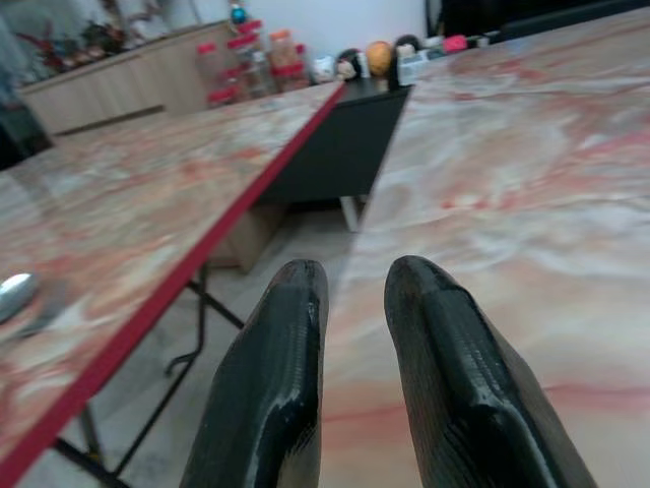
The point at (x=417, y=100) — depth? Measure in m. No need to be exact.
I'd estimate 0.57 metres.

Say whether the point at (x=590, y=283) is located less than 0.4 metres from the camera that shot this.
Yes

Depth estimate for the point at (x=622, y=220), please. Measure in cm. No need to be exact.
24 centimetres, roughly.

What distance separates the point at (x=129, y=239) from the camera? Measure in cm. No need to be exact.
That's 43 centimetres.

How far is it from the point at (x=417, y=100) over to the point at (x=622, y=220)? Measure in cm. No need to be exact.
About 38 centimetres, straight-line.

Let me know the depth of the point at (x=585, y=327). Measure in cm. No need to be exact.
The camera is 18 centimetres from the point at (x=585, y=327).

